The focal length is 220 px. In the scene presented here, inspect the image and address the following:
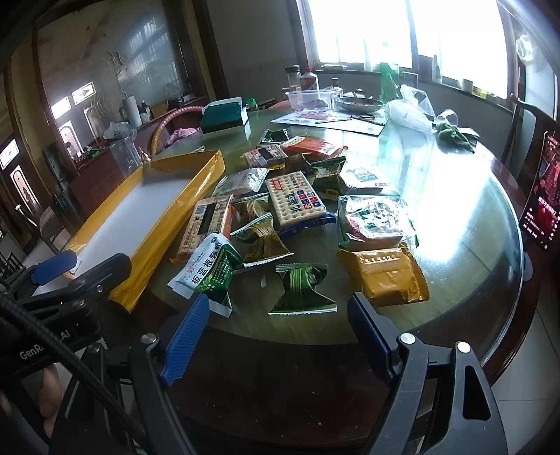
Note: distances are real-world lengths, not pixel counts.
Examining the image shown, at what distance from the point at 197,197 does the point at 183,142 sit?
1.457 ft

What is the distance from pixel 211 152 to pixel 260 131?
235 millimetres

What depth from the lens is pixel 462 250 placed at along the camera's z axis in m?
0.211

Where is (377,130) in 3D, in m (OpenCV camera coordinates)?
(0.253, -0.269, 0.457)

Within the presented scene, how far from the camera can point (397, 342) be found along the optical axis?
6.8 centimetres

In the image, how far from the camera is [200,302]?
9.9cm

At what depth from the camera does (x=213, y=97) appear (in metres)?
1.587

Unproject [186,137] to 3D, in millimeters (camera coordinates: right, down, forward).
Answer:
(-326, -357, 666)

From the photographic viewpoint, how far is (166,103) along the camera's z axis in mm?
1240

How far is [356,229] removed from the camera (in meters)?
0.216

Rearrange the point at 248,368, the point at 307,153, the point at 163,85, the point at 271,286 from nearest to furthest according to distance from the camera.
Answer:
the point at 248,368 < the point at 271,286 < the point at 307,153 < the point at 163,85

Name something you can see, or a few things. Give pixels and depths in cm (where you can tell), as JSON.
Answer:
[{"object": "phone", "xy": [540, 196]}, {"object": "table", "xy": [455, 217], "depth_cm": 24.9}, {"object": "gold bag", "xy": [388, 276], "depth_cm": 16.0}]

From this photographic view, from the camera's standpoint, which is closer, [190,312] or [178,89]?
[190,312]

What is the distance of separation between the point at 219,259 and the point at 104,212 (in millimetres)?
336

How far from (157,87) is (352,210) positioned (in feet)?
5.910

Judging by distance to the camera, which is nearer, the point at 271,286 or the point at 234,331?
the point at 234,331

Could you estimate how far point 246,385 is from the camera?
16.4 centimetres

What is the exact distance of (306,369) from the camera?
0.555 ft
